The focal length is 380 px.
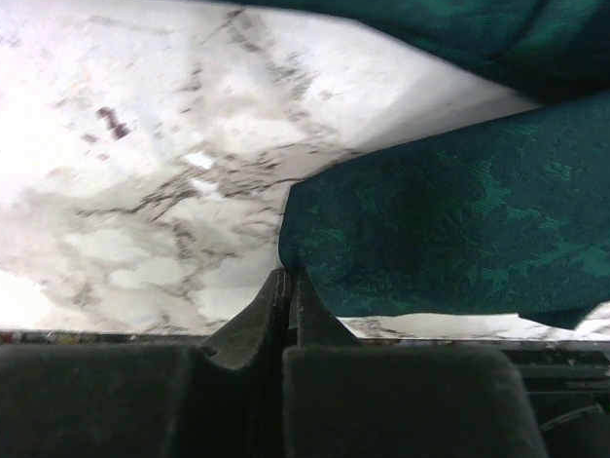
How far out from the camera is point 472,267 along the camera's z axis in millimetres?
126

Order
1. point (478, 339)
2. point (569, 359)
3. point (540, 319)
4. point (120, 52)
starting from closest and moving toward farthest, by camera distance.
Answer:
1. point (120, 52)
2. point (540, 319)
3. point (478, 339)
4. point (569, 359)

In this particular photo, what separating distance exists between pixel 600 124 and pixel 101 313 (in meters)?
0.182

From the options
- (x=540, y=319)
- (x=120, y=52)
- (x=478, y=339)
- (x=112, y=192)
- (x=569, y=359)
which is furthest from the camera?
(x=569, y=359)

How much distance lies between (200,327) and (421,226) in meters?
0.102

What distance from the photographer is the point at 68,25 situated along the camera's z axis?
3.77 inches

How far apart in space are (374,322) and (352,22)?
0.123m

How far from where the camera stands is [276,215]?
135 millimetres

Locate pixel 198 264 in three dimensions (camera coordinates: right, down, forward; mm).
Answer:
(-40, 14, 145)

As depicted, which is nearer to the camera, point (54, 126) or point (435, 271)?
point (54, 126)

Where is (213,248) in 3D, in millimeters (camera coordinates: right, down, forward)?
(-34, 7, 141)

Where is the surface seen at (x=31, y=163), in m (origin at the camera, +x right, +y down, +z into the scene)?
(-0.083, -0.020, 0.115)

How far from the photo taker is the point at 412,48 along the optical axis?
10.7cm

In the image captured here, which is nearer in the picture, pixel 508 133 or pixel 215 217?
pixel 508 133

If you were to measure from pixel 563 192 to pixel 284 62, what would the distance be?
0.089 metres

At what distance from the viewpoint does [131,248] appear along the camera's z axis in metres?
0.137

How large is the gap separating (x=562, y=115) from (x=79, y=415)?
0.123 m

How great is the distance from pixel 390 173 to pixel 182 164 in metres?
0.066

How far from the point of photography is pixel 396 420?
30 mm

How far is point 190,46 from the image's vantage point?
3.99 inches

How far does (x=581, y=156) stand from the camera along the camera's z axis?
10.6cm

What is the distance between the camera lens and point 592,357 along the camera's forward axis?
0.213 m

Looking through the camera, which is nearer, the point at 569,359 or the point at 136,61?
the point at 136,61
